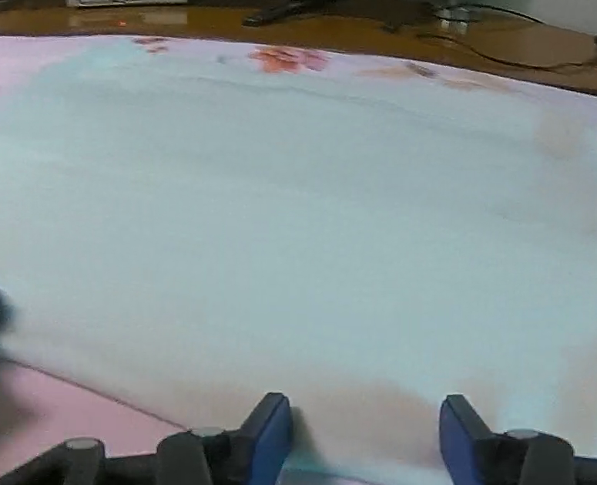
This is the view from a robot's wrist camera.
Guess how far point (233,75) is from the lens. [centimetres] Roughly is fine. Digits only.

40

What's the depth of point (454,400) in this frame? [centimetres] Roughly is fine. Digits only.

13

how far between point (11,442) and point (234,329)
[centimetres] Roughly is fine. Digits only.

8

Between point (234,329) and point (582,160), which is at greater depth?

point (582,160)

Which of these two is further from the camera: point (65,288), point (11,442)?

point (65,288)

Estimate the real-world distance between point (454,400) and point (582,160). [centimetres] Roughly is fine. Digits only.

23

